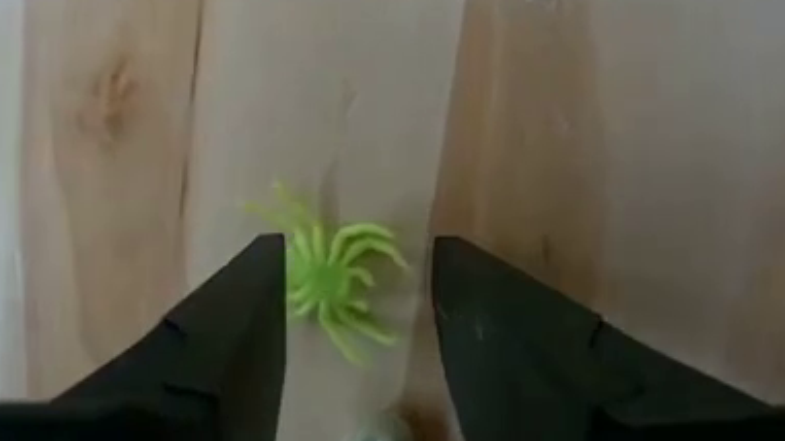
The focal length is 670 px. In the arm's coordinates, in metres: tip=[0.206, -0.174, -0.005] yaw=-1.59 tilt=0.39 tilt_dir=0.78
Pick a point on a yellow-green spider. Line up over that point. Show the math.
Yellow-green spider: pixel (343, 283)
Going straight down, the gripper lands at: (368, 257)
Error right in the image ≈ -0.004 m
Error up in the image ≈ -0.005 m
Image right, in the arm's axes = (cos(yaw), sin(yaw)) = (cos(-1.59), sin(-1.59)) = (-0.019, -1.000)
Image up, in the arm's axes = (-sin(yaw), cos(yaw)) = (1.000, -0.019)
Move = error right * image right + error up * image up = -0.004 * (-0.019, -1.000) + (-0.005) * (1.000, -0.019) = (-0.005, 0.004) m
New position = tip + move = (0.206, -0.174) + (-0.005, 0.004) = (0.201, -0.170) m
Distance to move = sqrt((-0.005)^2 + 0.004^2) = 0.006 m
Lined up before moving (within 0.02 m)? 0.006 < 0.02, so yes
